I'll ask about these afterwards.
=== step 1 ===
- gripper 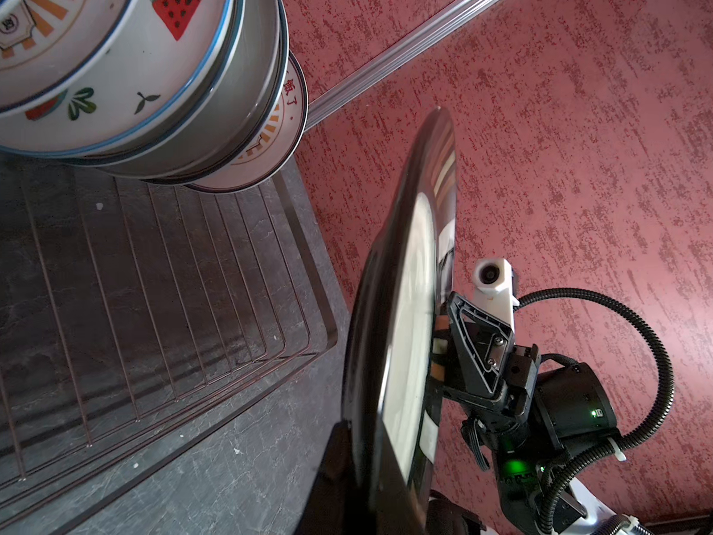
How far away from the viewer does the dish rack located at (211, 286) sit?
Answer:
34.6 cm.
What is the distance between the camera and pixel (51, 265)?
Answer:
21.9 cm.
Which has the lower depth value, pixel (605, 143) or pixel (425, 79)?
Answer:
Pixel (605, 143).
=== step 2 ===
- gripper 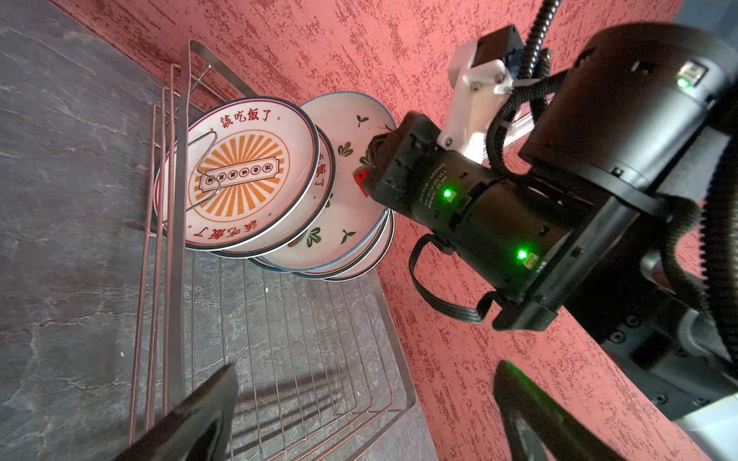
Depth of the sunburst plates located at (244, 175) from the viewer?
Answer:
27.2 cm.
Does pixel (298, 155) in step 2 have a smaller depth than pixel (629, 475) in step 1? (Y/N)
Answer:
Y.
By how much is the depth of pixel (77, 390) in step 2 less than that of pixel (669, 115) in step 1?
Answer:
36.2 cm.
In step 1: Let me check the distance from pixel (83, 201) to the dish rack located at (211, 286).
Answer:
13.5 cm.
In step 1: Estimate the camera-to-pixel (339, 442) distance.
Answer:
8.3 cm.
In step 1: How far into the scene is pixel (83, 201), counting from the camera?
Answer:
25.4 cm.
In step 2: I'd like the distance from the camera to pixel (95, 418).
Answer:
17.5 cm.
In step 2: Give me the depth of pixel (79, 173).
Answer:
23.1 cm.
